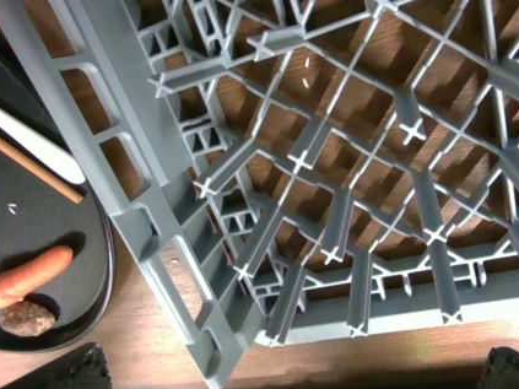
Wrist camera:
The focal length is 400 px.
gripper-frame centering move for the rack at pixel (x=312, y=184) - 1.1 cm to the right, 2.6 cm down
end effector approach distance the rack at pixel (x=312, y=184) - 20.2 cm
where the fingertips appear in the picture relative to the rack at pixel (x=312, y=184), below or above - below
